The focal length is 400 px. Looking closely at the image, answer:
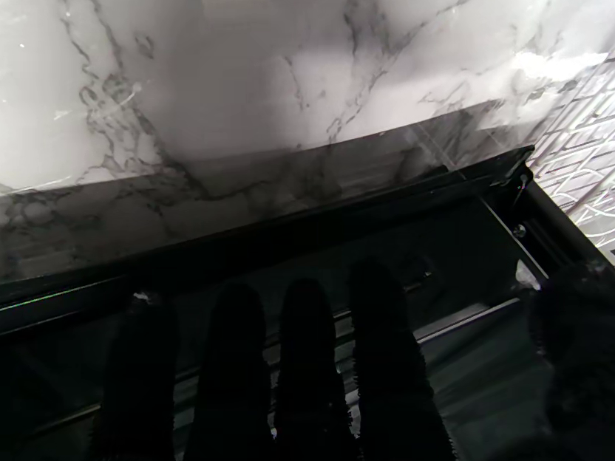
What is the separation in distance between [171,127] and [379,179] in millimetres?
118

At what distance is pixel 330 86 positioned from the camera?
0.146 metres

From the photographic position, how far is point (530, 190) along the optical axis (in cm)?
19.7

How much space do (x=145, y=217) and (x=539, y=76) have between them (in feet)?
0.649

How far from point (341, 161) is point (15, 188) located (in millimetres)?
124

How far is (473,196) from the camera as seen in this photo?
0.195m

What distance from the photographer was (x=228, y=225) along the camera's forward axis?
0.189 meters

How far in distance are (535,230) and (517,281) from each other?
2.6cm

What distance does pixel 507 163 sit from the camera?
7.27 inches

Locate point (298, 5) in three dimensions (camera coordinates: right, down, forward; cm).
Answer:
(-0.2, -6.5, 11.6)

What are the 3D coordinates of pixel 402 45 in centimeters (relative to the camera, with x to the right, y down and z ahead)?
(3.4, -6.6, 14.5)

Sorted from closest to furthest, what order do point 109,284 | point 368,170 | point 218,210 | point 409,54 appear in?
point 109,284, point 409,54, point 218,210, point 368,170

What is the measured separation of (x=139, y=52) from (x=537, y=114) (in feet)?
0.714

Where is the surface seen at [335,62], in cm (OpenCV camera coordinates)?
(1.0, -5.7, 13.8)

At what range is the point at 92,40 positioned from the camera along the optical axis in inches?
3.93

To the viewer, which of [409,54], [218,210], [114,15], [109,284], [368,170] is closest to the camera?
[114,15]

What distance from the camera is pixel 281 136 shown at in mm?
156

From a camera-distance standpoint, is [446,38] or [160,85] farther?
[446,38]

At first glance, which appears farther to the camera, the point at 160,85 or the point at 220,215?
the point at 220,215

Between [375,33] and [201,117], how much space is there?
0.065 metres

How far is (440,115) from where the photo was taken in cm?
19.0

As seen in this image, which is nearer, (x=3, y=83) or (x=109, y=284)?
(x=3, y=83)

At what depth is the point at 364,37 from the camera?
0.135 metres
